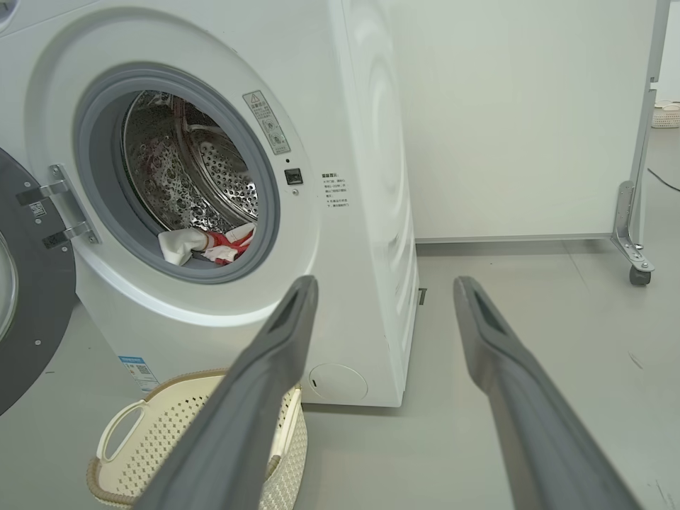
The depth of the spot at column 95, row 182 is 539 mm.
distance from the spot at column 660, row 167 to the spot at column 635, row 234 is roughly 865 mm
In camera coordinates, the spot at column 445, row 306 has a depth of 866 mm.
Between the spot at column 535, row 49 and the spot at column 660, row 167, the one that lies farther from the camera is the spot at column 660, row 167.
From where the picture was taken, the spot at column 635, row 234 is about 883 mm away.
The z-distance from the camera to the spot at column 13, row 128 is 508 mm.
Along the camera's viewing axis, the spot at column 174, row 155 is 702 mm out.
